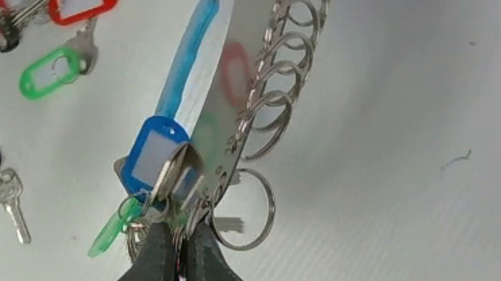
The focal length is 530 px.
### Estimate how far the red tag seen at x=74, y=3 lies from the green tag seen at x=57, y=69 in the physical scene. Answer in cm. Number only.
4.3

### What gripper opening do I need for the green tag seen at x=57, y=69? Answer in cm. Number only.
2.2

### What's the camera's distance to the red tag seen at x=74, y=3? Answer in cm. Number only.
33.0

